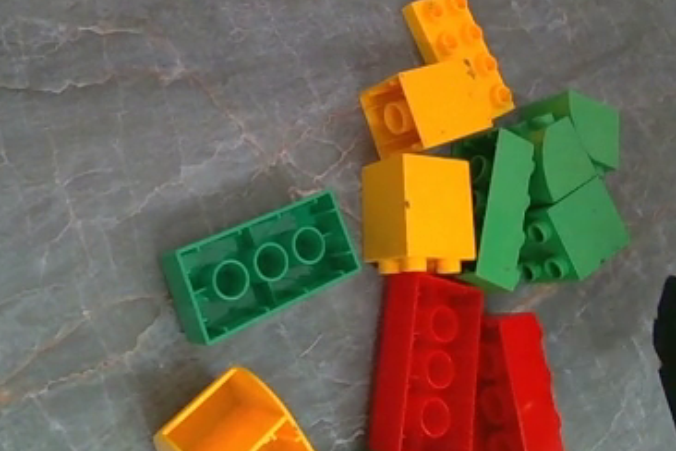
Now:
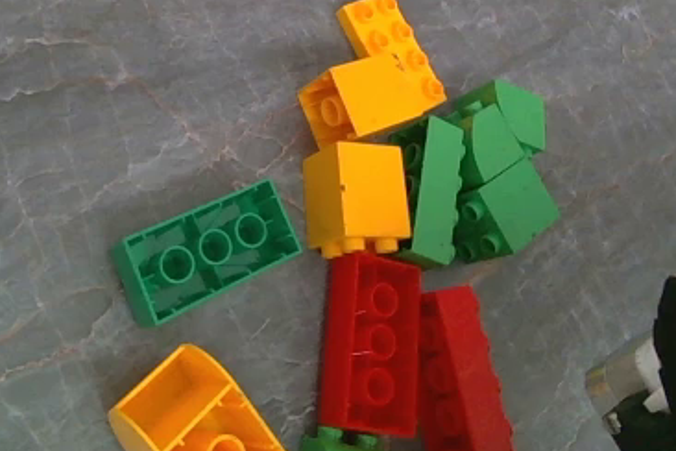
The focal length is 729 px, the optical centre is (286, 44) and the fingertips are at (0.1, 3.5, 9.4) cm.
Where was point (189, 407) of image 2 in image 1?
[241, 438]
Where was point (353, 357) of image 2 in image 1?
[409, 385]
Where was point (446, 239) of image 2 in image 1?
[511, 263]
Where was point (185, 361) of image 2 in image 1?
[235, 383]
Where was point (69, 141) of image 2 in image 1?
[120, 139]
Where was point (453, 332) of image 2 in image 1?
[514, 361]
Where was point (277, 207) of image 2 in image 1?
[337, 222]
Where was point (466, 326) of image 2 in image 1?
[528, 356]
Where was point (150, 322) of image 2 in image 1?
[201, 340]
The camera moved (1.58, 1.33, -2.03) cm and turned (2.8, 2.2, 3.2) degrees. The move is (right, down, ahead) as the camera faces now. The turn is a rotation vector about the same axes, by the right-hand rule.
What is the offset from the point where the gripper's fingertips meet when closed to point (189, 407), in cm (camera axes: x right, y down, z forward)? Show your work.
Same point in image 1: (241, 438)
Lens distortion: small
With the camera's turn undone = (241, 438) rotated by (-2.8, -2.2, -3.2) degrees = (235, 489)
Shift in y = 489 - 407 = 82 px
Pixels from centre = 489 - 44 = 445 px
Depth = (focal length * move down - pixels from centre * move ahead) / shift = (729 * 1.33 - 445 * (-2.03)) / 82 = (969.57 - (-903.35)) / 82 = 1872.92 / 82 = 22.8 cm
Right of the camera ≈ -3.1 cm
Down from the camera ≈ 11.5 cm
From the fingertips = (right, down, depth) - fingertips = (-3.1, 11.5, 22.8) - (0.1, 3.5, 9.4) = (-3.2, 8.0, 13.4) cm
Is that point where the fingertips would close? no
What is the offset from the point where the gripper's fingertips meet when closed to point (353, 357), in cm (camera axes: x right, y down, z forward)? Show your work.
Same point in image 1: (409, 385)
Lens distortion: small
With the camera's turn undone = (409, 385) rotated by (-2.8, -2.2, -3.2) degrees = (403, 420)
Shift in y = 420 - 357 = 63 px
Pixels from centre = 420 - 44 = 376 px
Depth = (focal length * move down - pixels from centre * move ahead) / shift = (729 * 1.33 - 376 * (-2.03)) / 63 = (969.57 - (-763.28)) / 63 = 1732.85 / 63 = 27.5 cm
Right of the camera = (x - centre x) * depth / focal length = (353 - 286) * 27.5 / 729 = 2.5 cm
Down from the camera = (y - centre y) * depth / focal length = (357 - 44) * 27.5 / 729 = 11.8 cm
From the fingertips = (right, down, depth) - fingertips = (2.5, 11.8, 27.5) - (0.1, 3.5, 9.4) = (2.4, 8.3, 18.1) cm
Is that point where the fingertips would close? no
